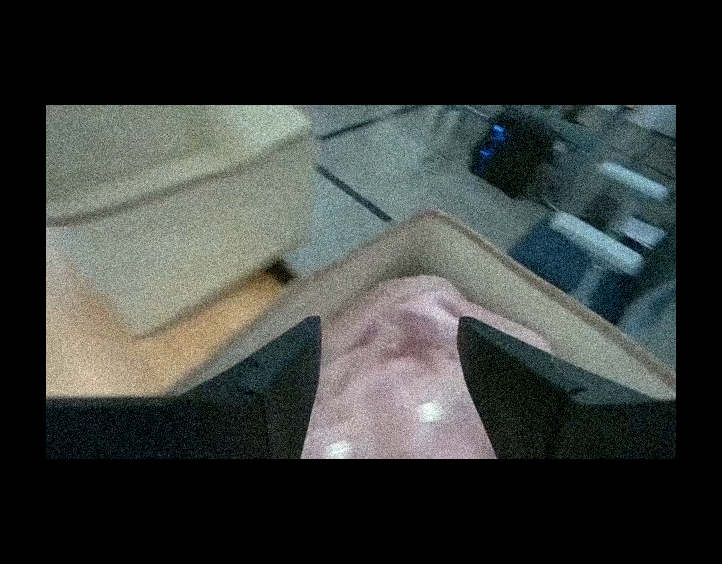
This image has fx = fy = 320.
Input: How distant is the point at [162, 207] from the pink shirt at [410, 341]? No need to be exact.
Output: 10 in
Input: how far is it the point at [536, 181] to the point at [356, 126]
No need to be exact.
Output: 57 in
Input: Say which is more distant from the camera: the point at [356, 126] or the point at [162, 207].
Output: the point at [356, 126]
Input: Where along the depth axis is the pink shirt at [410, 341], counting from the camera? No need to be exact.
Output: 11 in
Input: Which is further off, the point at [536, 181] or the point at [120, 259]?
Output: the point at [536, 181]
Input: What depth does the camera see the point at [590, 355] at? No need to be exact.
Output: 11 in
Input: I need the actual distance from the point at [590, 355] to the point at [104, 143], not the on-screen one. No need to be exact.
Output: 26 in
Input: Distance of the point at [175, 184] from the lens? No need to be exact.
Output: 11 in
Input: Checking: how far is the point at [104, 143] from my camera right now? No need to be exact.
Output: 18 in
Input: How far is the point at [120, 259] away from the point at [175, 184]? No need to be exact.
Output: 4 in
